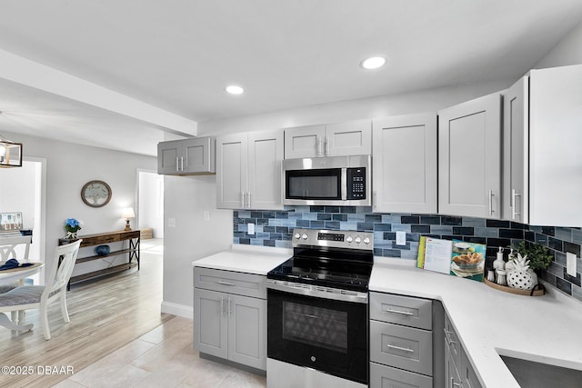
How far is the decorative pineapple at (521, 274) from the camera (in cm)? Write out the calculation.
Edge pixels: (519, 252), (519, 289)
True size ≈ 22.7 cm
Apparent size = 289 - 252 = 37 px
Focal length ≈ 270 px
Depth = focal length · true size / apparent size = 270 · 22.7 / 37 = 165.6 cm
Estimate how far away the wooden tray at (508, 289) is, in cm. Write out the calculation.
Edge pixels: (485, 284), (545, 290)
True size ≈ 36.5 cm
Apparent size = √((545 - 485)² + (290 - 284)²) = 60 px
Depth = focal length · true size / apparent size = 270 · 36.5 / 60 = 164.2 cm
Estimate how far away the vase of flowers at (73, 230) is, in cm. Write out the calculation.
Edge pixels: (73, 217), (73, 239)
True size ≈ 35.0 cm
Apparent size = 239 - 217 = 22 px
Depth = focal length · true size / apparent size = 270 · 35.0 / 22 = 429.5 cm
